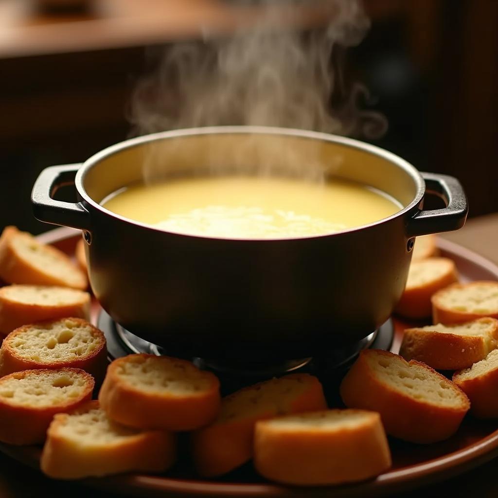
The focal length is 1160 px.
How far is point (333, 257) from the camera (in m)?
0.598
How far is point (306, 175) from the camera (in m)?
0.818
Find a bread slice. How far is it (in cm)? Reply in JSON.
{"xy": [244, 417], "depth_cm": 57.6}
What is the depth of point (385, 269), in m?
0.623
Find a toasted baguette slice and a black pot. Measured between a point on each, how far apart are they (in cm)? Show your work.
Toasted baguette slice: pixel (102, 447), depth ≈ 55.5 cm
Black pot: pixel (247, 270), depth ≈ 59.2 cm
Offset across the image ≈ 10.9 cm
Depth offset = 59.2 − 55.5 = 3.7 cm
Straight-line distance = √(offset across the image² + depth offset²) = √(10.9² + 3.7²) = 11.5 cm
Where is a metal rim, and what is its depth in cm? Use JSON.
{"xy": [249, 131], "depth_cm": 76.5}
